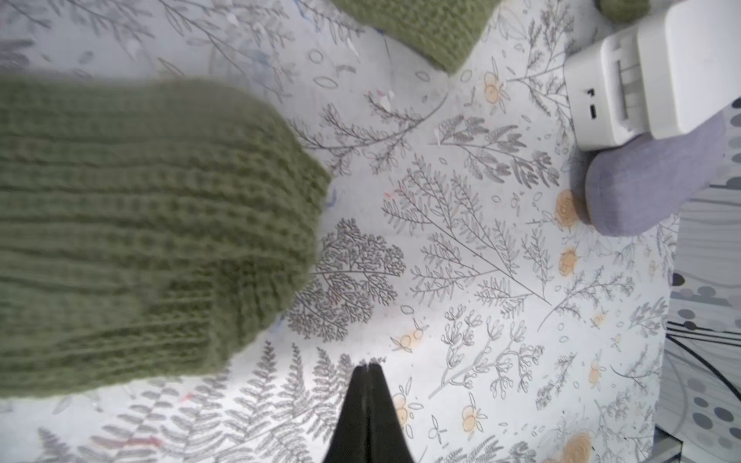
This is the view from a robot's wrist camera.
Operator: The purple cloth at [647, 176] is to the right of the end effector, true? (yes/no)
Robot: Yes
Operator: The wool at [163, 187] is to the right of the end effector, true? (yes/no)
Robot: No
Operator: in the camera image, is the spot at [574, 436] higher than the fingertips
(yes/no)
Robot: No
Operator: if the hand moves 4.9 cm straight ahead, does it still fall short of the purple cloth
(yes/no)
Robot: Yes
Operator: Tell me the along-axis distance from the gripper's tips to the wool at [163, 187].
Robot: About 0.6 cm
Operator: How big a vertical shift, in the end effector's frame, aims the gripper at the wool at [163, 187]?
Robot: Up by 6.6 cm
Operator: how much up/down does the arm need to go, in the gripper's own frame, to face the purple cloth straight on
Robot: Up by 4.2 cm
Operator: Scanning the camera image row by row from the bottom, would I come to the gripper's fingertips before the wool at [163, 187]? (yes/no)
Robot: Yes
